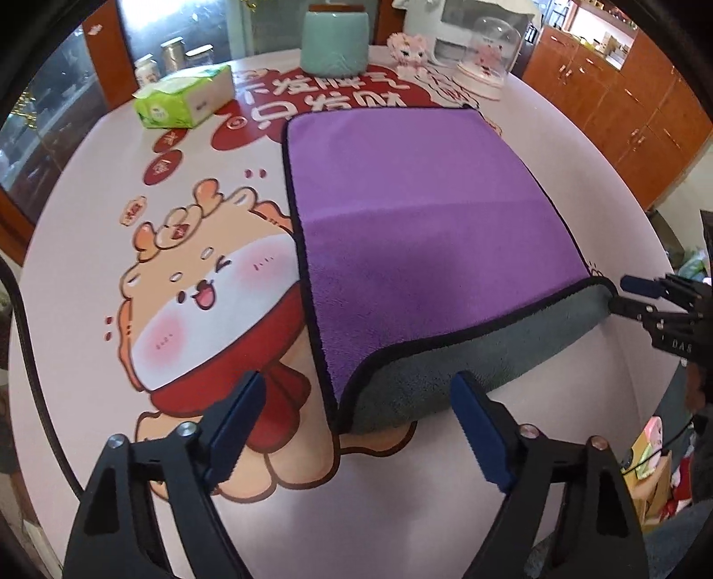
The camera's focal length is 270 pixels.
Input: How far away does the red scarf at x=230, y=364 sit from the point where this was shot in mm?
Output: Roughly 165 millimeters
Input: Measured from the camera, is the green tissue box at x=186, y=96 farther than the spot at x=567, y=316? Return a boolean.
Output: True
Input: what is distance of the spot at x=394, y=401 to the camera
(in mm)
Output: Roughly 147 millimeters
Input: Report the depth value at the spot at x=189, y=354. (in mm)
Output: Roughly 165 millimeters
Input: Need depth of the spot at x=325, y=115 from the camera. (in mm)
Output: Roughly 269 millimeters
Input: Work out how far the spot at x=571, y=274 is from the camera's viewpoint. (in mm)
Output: Roughly 212 millimeters
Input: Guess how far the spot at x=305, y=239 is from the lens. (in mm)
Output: Roughly 200 millimeters
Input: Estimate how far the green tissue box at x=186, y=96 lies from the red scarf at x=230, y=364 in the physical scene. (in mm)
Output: Roughly 327 millimeters
